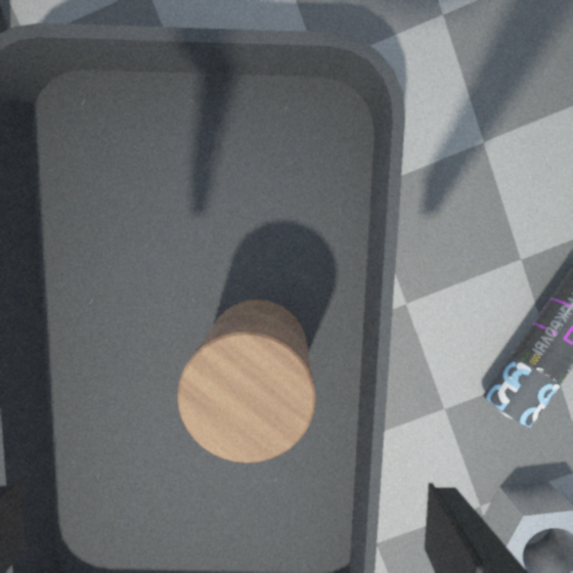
Next target the battery at pixel column 537, row 360: what gripper-frame move gets the fingertips there? Answer in millimetres. Right by 113mm; up by 3mm; forward by 87mm.
if the hand moves 50mm straight ahead, does it still fall short of the spot at pixel column 347, row 386 Yes.
Gripper-frame vertical error to the cylinder at pixel column 249, row 384? Answer in millimetres. Up by 8mm.
fingertips to the nut at pixel column 532, row 516 under 100mm? No.
